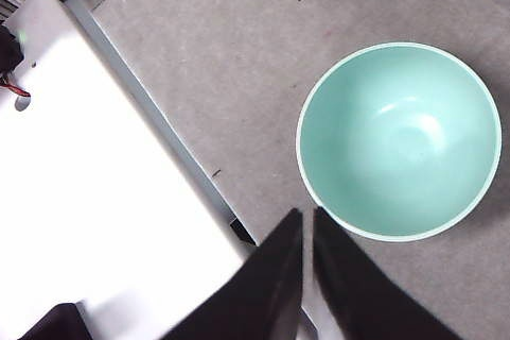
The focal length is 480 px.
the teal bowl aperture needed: 116 mm.
